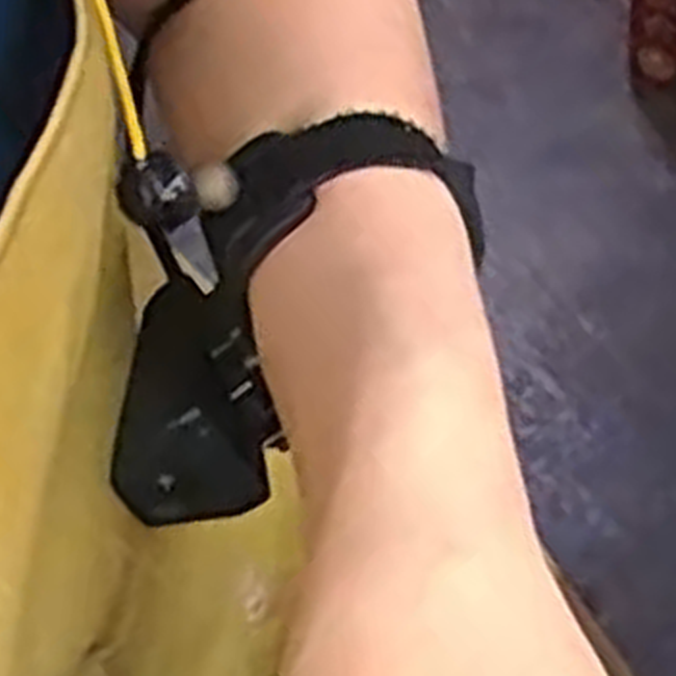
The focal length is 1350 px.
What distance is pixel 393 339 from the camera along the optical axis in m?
0.25

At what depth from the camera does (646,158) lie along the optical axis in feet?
4.01

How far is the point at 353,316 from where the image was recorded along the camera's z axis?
26.0cm

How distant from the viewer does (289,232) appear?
297mm

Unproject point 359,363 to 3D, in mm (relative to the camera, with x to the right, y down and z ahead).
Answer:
(4, 5, 247)

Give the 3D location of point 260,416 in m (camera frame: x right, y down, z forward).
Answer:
(-0.018, 0.019, 0.326)

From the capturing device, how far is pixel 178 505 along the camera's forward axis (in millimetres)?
321

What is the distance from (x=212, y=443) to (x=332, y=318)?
0.209ft

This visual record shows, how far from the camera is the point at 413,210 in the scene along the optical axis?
287 mm

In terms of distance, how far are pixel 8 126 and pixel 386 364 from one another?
76 mm

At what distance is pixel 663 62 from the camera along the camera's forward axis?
118.7cm

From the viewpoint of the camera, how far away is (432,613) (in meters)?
0.20

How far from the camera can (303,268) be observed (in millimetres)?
289

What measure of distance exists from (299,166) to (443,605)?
5.11 inches

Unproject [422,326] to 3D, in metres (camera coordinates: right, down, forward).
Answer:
(0.016, -0.002, 0.250)
